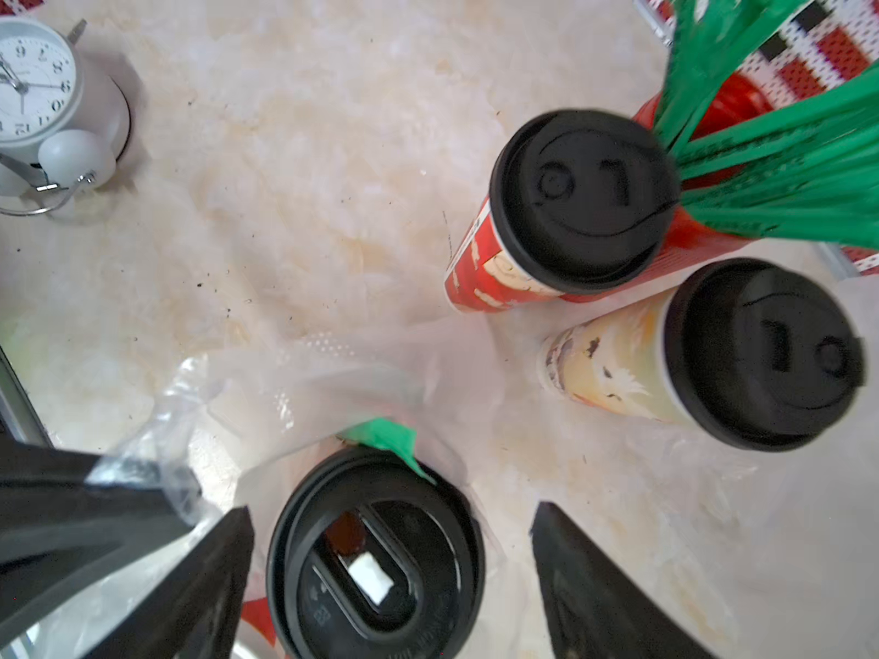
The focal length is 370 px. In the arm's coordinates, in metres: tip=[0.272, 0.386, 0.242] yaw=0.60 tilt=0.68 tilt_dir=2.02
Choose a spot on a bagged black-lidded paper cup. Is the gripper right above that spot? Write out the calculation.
Bagged black-lidded paper cup: pixel (373, 569)
Where the gripper would land: (372, 494)
Error right in the image: about 0.001 m
Error up in the image: about -0.026 m
Image right, in the arm's axes = (cos(yaw), sin(yaw)) = (cos(0.60), sin(0.60)) = (0.825, 0.565)
Image up, in the arm's axes = (-sin(yaw), cos(yaw)) = (-0.565, 0.825)
Move = error right * image right + error up * image up = 0.001 * (0.825, 0.565) + (-0.026) * (-0.565, 0.825) = (0.016, -0.021) m
New position = tip + move = (0.272, 0.386) + (0.016, -0.021) = (0.288, 0.365) m
Distance to move = sqrt(0.016^2 + (-0.021)^2) = 0.026 m
Lined up (within 0.02 m)? 0.026 >= 0.02, so no
